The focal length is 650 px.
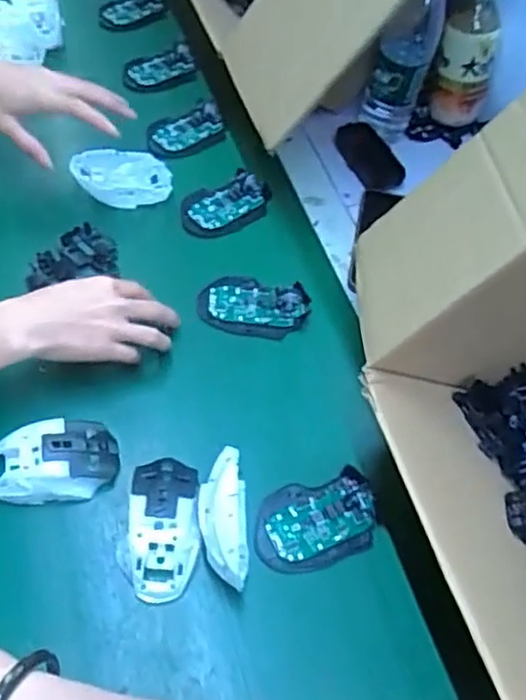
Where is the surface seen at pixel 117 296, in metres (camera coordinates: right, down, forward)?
(-0.135, -0.049, 0.600)

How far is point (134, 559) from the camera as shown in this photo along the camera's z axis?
1.694 feet

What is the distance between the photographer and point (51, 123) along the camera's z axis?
726 millimetres

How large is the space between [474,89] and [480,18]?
86mm

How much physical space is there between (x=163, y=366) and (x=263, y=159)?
0.309 meters

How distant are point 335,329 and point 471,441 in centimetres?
17.9

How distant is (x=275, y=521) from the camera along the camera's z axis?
1.828ft

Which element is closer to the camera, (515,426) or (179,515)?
(179,515)

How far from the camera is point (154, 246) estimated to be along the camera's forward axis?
72.8cm

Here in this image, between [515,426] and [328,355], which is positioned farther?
[328,355]

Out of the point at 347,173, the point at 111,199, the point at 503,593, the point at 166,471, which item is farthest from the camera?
the point at 347,173

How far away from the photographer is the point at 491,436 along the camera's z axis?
22.77 inches

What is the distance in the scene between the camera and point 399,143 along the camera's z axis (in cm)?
88.5

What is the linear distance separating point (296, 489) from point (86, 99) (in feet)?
1.546

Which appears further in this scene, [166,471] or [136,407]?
[136,407]

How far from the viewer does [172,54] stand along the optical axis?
915 mm

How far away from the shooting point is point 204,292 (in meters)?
0.691

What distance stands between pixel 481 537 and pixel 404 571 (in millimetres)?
76

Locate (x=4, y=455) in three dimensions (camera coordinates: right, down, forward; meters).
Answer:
(-0.218, 0.090, 0.543)

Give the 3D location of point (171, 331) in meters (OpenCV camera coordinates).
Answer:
(-0.092, -0.018, 0.651)

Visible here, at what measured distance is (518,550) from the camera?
0.521 m

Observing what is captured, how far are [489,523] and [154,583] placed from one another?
0.893 ft

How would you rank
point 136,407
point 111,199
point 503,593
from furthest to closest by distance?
1. point 111,199
2. point 136,407
3. point 503,593
